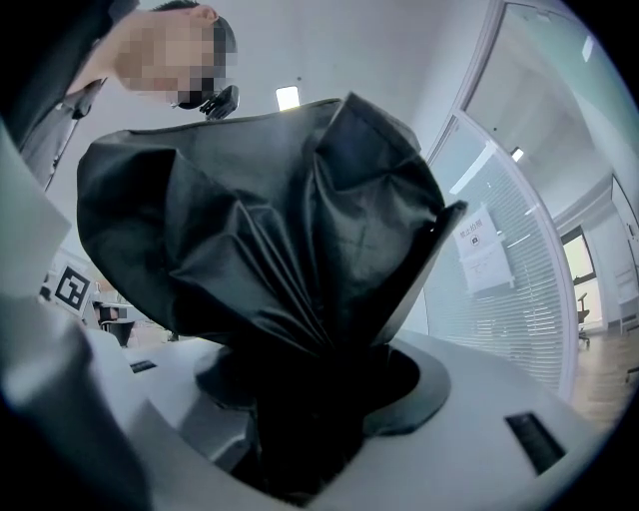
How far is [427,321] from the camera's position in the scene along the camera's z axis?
1.136 m

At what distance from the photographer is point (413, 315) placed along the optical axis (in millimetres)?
1374

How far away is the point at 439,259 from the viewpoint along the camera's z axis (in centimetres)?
102.7

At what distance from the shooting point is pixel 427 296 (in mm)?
1170

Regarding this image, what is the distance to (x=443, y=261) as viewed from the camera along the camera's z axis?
983 millimetres

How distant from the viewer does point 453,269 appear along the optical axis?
877 millimetres

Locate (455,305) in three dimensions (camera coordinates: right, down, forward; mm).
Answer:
(962, 374, 837)

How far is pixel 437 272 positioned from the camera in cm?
105.1

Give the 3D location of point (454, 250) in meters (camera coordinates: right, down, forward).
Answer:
(0.946, -0.025, 0.866)

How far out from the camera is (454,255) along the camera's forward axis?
867 millimetres

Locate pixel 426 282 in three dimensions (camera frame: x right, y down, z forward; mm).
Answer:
(952, 265, 1189)

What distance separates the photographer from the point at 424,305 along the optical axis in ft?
3.946
